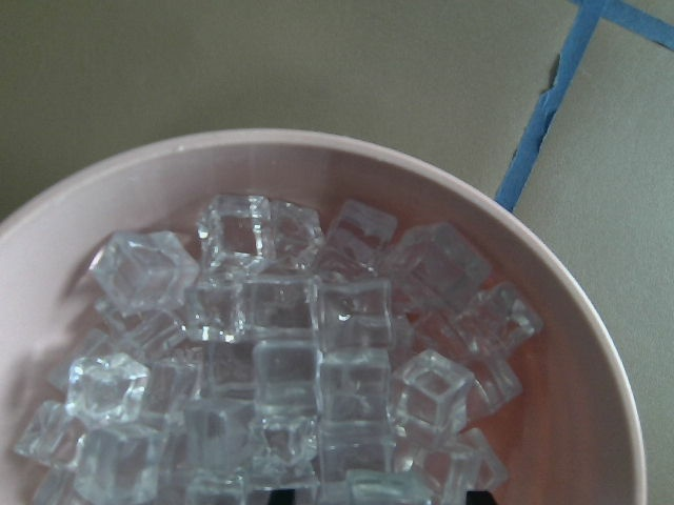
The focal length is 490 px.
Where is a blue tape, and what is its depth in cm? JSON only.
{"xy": [509, 199], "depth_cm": 22.4}
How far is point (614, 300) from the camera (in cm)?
22.9
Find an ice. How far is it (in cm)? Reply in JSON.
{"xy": [143, 270], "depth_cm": 15.8}
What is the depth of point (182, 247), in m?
0.169
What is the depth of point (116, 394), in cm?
15.9
